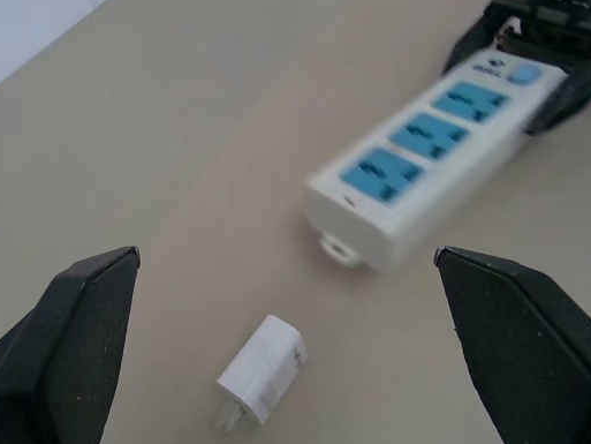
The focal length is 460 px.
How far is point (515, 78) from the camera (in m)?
0.265
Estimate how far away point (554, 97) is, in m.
0.254
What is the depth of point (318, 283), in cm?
27.8
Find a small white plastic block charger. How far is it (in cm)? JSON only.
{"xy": [267, 365], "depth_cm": 24.1}
